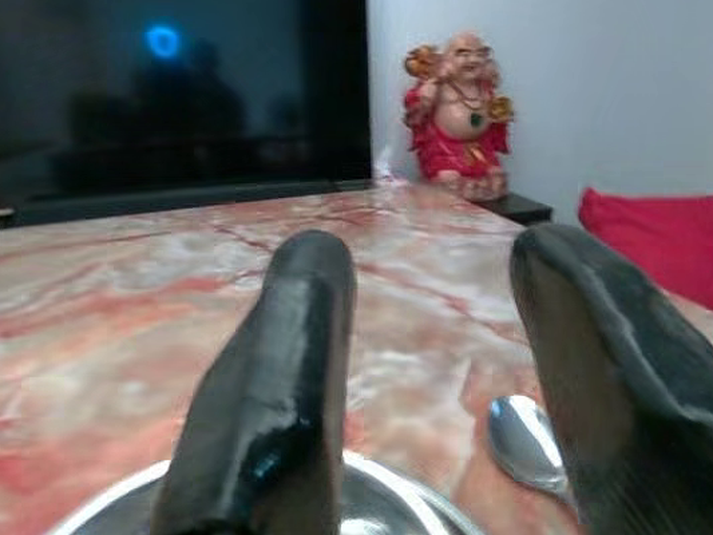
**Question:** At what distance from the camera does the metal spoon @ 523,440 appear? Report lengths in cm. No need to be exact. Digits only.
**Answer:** 28

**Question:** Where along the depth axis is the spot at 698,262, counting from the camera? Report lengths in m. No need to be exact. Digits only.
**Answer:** 0.88

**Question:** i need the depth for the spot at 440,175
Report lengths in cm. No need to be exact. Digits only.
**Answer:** 152

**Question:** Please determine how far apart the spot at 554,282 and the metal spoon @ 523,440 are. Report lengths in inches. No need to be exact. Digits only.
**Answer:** 9

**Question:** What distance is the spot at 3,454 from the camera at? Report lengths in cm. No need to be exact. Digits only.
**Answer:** 32

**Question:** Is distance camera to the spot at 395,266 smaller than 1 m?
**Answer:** Yep

